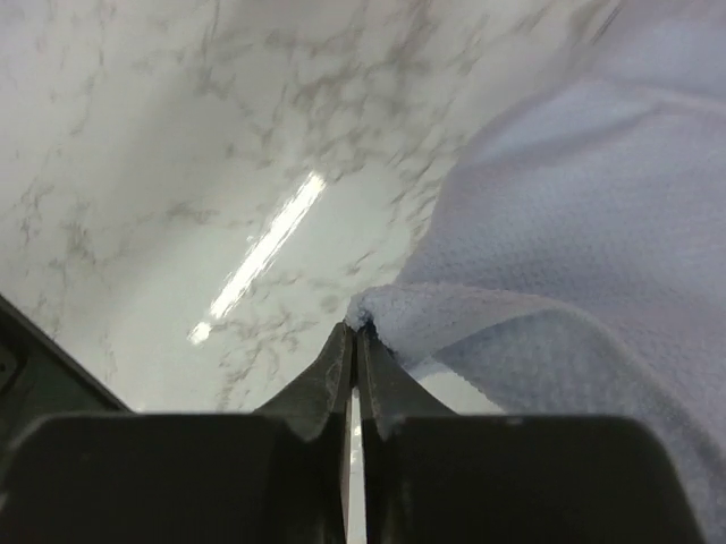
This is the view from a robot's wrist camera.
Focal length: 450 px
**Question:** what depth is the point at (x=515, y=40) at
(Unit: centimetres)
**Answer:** I'd say 29.8 centimetres.

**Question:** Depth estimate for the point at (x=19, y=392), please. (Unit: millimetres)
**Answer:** The point at (x=19, y=392) sits about 345 millimetres away.

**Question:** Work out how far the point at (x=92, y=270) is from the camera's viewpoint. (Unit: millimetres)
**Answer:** Looks like 340 millimetres.

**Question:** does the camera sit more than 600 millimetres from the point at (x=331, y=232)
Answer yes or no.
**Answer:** No

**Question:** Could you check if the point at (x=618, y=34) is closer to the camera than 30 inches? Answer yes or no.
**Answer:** Yes

